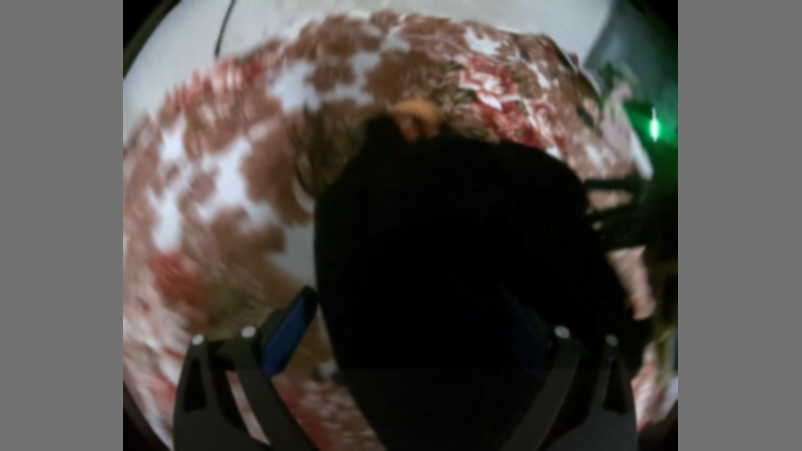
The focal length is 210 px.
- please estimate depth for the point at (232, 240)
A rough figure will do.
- 16cm
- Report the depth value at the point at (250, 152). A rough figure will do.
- 21cm
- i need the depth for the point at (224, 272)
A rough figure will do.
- 15cm
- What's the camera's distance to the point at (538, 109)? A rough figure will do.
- 34cm
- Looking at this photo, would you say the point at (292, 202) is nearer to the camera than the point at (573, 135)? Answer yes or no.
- Yes
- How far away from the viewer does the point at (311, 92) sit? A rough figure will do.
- 26cm
